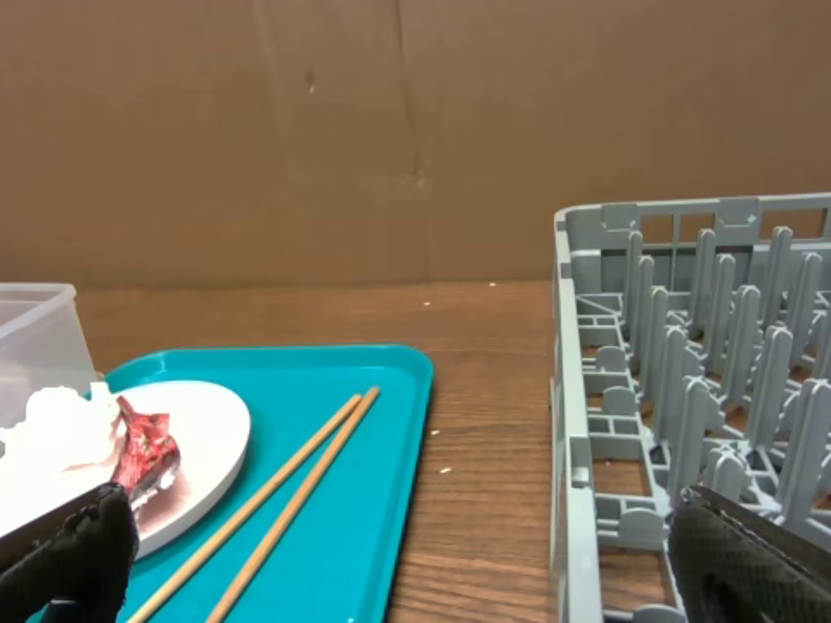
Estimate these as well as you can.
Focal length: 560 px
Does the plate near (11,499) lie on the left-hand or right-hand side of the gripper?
left
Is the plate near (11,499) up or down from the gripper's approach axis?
down
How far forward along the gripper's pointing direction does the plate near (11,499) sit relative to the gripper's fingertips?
~8.5in
